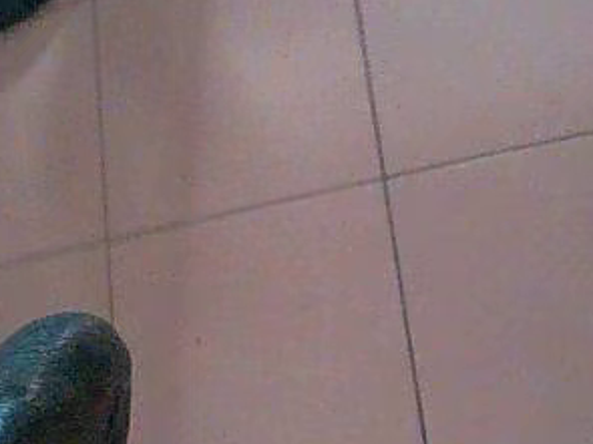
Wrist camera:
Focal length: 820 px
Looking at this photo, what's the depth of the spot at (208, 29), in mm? Approx. 942 mm.
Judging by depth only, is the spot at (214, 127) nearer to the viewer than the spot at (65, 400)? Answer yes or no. No.
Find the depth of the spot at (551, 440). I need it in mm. Approx. 676 mm.
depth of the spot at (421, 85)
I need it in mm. Approx. 838 mm.
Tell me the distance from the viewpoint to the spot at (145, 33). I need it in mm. Approx. 966 mm.
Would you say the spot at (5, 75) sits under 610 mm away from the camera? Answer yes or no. No.
